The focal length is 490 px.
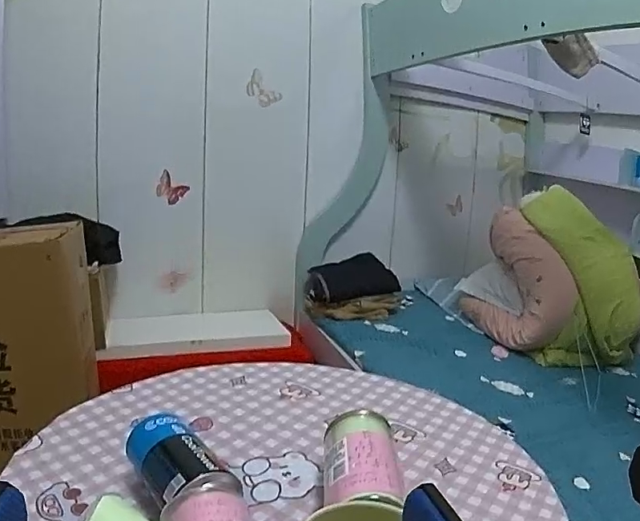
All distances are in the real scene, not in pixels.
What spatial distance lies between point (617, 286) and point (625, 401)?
386 mm

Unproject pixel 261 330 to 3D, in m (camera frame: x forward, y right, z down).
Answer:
(1.688, -0.202, 0.242)

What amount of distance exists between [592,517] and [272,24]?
5.952ft

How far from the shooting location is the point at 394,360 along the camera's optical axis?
143.8cm

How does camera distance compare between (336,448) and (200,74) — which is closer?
(336,448)

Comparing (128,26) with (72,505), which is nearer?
(72,505)

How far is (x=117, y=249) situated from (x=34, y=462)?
1267mm

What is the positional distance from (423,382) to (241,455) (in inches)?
36.29

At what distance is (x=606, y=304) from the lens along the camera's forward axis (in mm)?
1434

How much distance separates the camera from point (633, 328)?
1.43 metres

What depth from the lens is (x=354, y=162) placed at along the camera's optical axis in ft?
6.42

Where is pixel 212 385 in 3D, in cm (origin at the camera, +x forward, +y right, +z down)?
(60.8, -13.7, 16.1)

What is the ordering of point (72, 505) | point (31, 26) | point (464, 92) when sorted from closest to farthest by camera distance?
point (72, 505) → point (31, 26) → point (464, 92)

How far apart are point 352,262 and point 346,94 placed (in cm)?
66.8

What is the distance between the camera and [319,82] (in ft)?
6.05

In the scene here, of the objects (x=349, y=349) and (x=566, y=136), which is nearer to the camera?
(x=349, y=349)

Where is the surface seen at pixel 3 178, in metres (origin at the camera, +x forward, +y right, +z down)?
(1.449, -1.070, -0.334)

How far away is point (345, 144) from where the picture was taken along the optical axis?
1.93 metres

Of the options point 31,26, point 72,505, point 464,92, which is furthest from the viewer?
point 464,92

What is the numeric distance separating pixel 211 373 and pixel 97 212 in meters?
1.24

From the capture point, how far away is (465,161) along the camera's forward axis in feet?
6.96

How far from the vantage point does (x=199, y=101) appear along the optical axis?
170.6 cm

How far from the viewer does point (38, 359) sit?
101.2 cm
